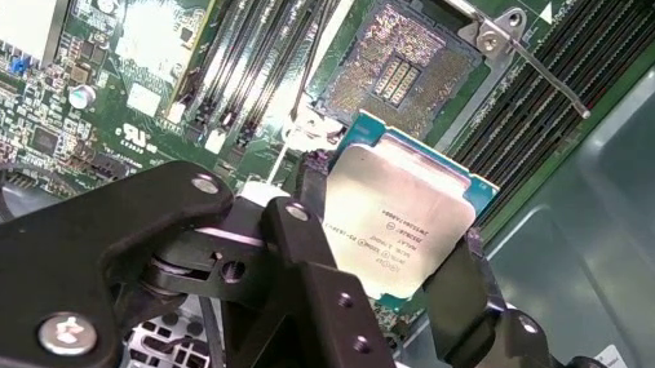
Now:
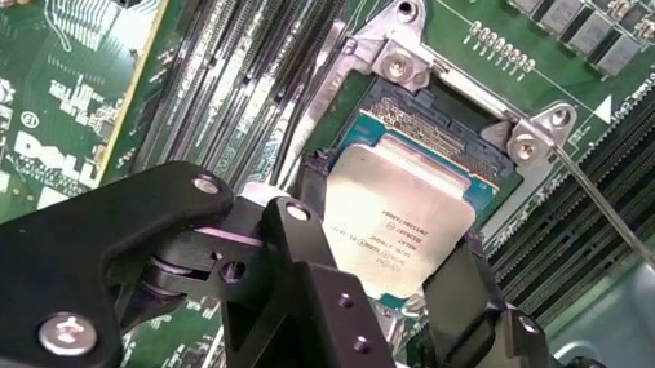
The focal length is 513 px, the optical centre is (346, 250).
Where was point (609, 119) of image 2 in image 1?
[550, 21]
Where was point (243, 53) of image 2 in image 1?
out of view
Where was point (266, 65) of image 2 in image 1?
out of view
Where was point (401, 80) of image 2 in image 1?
out of view
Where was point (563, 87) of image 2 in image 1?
out of view
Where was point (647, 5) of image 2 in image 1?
out of view
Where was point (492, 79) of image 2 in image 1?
out of view
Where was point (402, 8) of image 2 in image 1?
out of view
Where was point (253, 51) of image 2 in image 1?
out of view
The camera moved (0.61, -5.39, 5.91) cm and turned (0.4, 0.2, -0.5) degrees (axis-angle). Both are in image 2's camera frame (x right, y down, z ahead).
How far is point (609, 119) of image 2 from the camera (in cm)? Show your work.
In image 1: (550, 21)
Lens distortion: small
With the camera's turn undone = (550, 21) rotated by (-0.4, -0.2, 0.5) degrees = (549, 27)
Shift in y = 27 − 119 = -92 px
Pixels from centre = 27 − 250 = -223 px
Depth = (focal length × move down − pixels from centre × move ahead) / shift = (513 × (-5.39) − (-223) × 5.91) / (-92) = (-2765.07 − (-1317.93)) / (-92) = -1447.14 / (-92) = 15.7 cm
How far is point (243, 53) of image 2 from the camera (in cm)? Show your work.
In image 1: out of view, so can't triangulate
Estimated depth ≈ 14.3 cm
